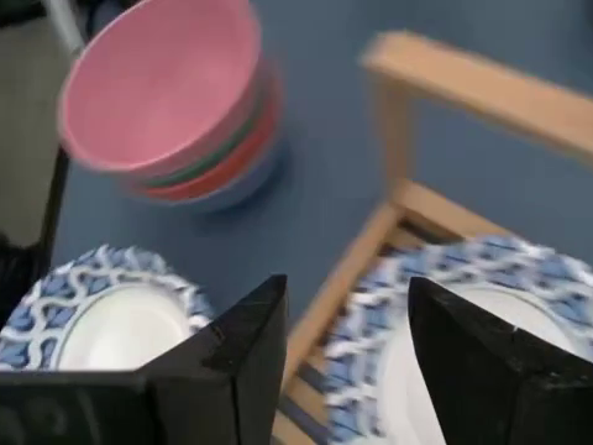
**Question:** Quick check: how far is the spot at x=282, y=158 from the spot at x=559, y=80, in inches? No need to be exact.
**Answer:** 10 inches

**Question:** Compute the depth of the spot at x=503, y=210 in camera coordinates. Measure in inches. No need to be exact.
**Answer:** 12 inches

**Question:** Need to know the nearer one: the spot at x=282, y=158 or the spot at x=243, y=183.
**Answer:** The spot at x=243, y=183

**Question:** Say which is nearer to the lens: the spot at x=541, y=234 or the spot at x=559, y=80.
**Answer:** The spot at x=541, y=234

